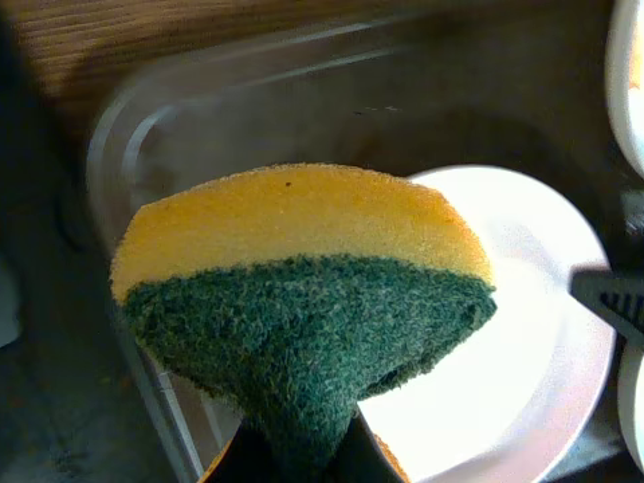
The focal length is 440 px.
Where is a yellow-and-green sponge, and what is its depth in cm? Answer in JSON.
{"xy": [301, 290], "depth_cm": 6.2}
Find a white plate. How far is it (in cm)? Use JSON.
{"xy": [522, 334], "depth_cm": 24.2}
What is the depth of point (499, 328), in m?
0.238
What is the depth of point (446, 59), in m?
0.200
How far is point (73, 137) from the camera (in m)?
0.177
